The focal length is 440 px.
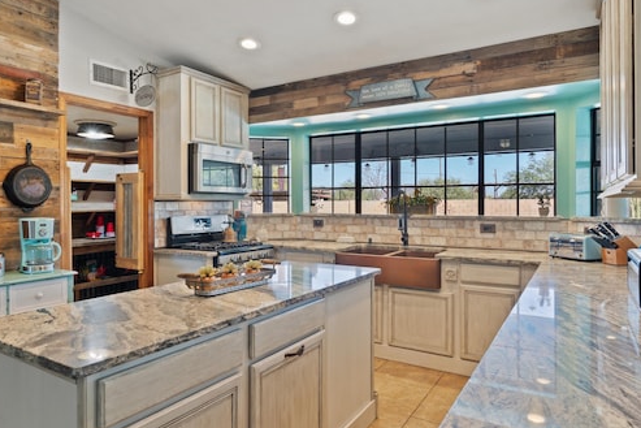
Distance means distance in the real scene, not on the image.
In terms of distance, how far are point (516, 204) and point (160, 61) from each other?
11.5 feet

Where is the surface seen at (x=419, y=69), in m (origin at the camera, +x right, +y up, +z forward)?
(0.82, 1.21, 3.69)

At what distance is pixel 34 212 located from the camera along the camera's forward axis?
3.14 meters

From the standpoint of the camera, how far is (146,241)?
3.94m

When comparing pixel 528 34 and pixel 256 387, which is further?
pixel 528 34

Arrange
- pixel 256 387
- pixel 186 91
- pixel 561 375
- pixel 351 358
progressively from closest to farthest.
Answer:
pixel 561 375 → pixel 256 387 → pixel 351 358 → pixel 186 91

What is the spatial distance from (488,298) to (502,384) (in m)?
2.35

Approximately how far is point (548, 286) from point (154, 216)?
3196 mm

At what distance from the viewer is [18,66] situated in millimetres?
3007

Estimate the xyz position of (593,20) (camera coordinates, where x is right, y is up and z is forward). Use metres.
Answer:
(1.81, 1.29, 3.00)

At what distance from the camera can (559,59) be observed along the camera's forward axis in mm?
3186

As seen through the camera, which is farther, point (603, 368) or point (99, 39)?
point (99, 39)

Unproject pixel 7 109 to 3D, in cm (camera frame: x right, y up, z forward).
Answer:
(-221, 73, 294)

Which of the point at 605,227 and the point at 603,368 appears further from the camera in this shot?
the point at 605,227

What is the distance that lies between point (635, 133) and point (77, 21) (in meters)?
3.73

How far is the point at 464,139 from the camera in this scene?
13.8ft

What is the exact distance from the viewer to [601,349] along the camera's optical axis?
1.38m

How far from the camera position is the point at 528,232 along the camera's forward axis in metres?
3.79

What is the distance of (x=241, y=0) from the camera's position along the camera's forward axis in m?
3.06

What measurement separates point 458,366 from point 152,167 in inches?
121

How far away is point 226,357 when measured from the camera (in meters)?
1.56

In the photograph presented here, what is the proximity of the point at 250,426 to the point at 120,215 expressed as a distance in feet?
9.49

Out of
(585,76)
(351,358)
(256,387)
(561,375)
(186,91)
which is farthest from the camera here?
(186,91)
